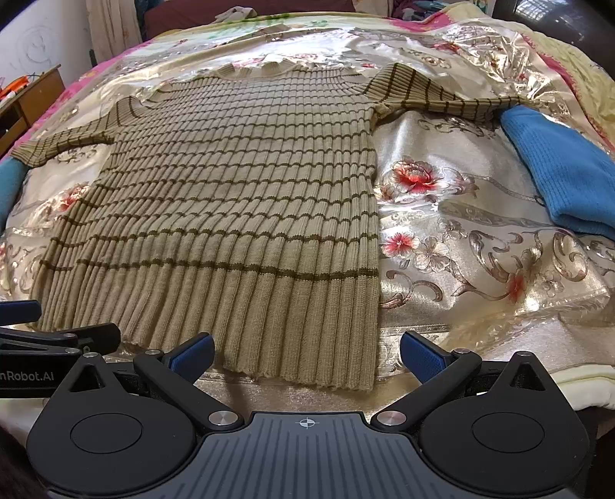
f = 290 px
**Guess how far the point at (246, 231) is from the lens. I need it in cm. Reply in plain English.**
Maybe 19.2 centimetres.

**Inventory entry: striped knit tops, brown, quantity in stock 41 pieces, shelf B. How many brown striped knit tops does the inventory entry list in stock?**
41 pieces

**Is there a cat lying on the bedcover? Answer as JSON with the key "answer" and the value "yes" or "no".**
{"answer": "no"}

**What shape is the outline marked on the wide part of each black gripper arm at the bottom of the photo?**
A circle

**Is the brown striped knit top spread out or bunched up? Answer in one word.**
Spread

